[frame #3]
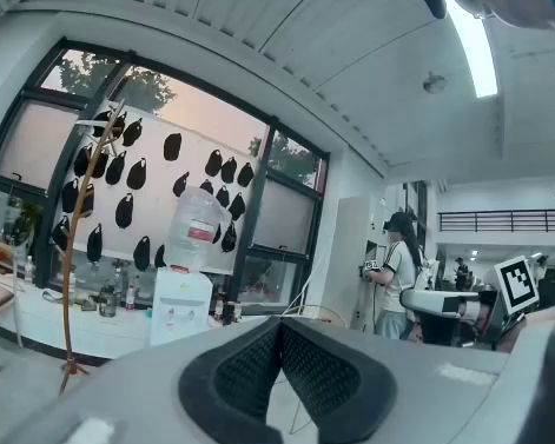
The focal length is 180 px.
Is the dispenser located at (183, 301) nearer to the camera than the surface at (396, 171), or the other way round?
the dispenser located at (183, 301)
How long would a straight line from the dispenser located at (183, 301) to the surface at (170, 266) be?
0.21 metres
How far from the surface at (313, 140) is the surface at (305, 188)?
0.70 metres
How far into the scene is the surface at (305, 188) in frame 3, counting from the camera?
2.16 metres
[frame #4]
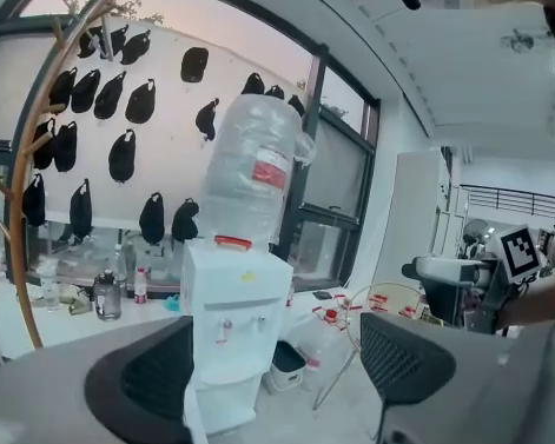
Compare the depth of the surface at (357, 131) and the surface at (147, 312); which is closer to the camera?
the surface at (147, 312)
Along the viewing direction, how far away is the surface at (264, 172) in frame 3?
1.85 metres
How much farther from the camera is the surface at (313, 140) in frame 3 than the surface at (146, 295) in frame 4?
1.51 metres
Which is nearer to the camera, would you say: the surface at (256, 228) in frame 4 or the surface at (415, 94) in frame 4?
the surface at (256, 228) in frame 4
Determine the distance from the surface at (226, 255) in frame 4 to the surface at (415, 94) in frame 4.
2.81 metres
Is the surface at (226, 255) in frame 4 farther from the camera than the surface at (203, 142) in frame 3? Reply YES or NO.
NO
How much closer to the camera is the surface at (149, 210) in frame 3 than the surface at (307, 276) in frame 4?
0.36 metres
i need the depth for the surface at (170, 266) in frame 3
0.89 metres
